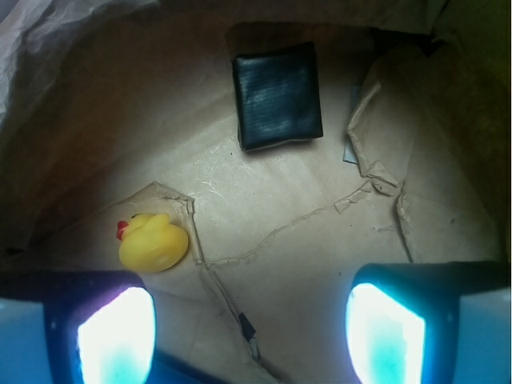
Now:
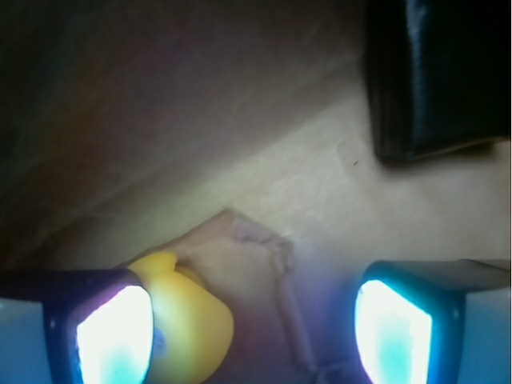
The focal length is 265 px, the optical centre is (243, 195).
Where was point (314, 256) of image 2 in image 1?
[206, 205]
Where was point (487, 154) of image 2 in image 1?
[309, 146]
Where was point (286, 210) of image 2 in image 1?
[190, 180]
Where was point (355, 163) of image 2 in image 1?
[231, 153]
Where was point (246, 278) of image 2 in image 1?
[169, 218]
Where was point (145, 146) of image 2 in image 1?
[108, 146]
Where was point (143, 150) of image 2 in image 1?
[107, 148]
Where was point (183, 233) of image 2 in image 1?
[133, 194]
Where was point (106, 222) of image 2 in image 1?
[88, 188]
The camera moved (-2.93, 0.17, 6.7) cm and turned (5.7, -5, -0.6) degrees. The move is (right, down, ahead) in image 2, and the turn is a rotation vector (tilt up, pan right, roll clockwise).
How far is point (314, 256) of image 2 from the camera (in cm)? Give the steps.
Same point in image 1: (206, 205)
Lens distortion: small
With the camera's turn undone = (206, 205) rotated by (-5.7, 5, 0.6) degrees = (229, 231)
Shift in x = 229 - 314 = -85 px
Pixels from centre = 229 - 243 = -14 px
Depth = (focal length × move right - pixels from centre × move ahead) / shift = (265 × (-2.93) - (-14) × 6.7) / (-85) = (-776.45 - (-93.8)) / (-85) = -682.65 / (-85) = 8.0 cm
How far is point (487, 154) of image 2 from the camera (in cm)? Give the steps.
Same point in image 1: (309, 146)
Lens distortion: too large to triangulate
Estimated depth ≈ 8.0 cm
